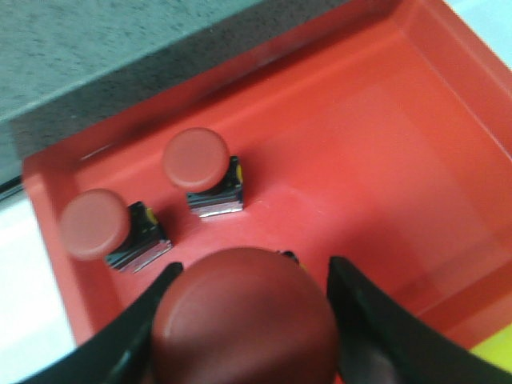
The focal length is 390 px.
The red button at [196, 155] measures 37mm across.
From the look of it, the red button at [196, 155] is 220mm from the camera.
